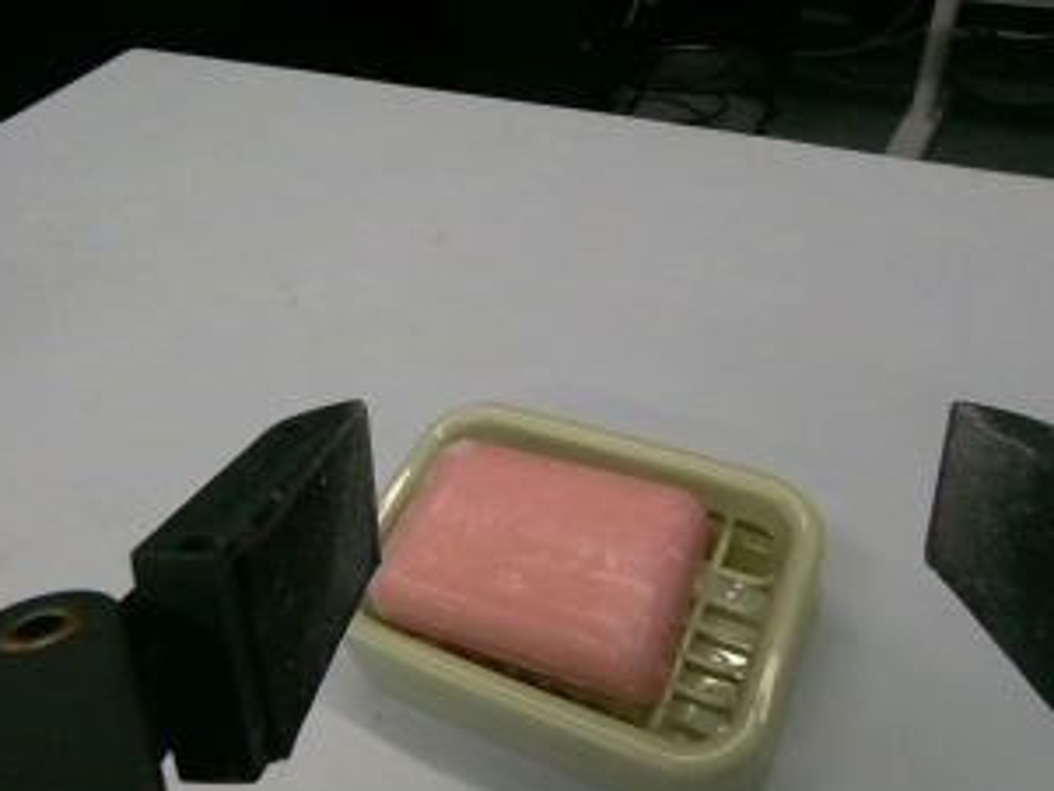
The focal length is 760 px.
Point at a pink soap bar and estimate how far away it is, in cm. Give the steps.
Location: (544, 565)
Endpoints: (404, 513), (683, 606)
Apparent span = √((683 - 404)² + (606 - 513)²) = 294 px
Real span ≈ 7.6 cm
Distance = focal length × real span / apparent span = 760 × 7.6 / 294 = 19.6 cm
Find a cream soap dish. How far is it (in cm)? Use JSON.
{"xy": [761, 526], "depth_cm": 21.0}
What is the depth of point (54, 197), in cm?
42.6
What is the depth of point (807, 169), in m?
0.355
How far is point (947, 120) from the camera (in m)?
1.482
